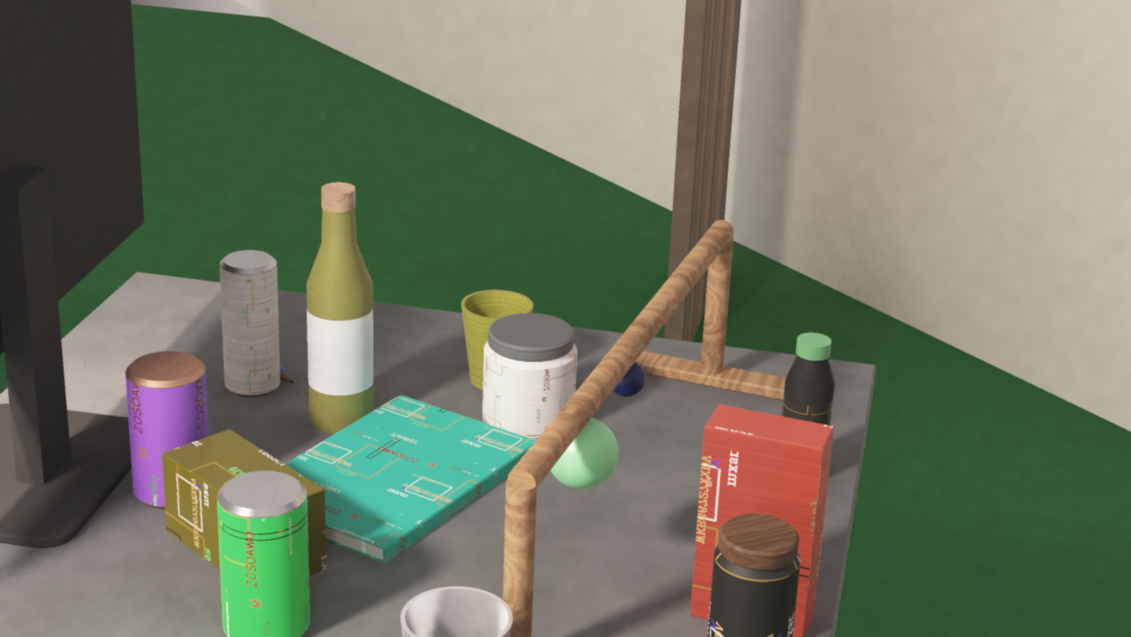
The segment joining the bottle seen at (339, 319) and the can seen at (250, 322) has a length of 0.12 m.
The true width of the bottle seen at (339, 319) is 0.06 m.
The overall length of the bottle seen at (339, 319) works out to 0.23 m.
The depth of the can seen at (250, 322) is 1.76 m.
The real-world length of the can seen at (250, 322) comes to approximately 0.14 m.
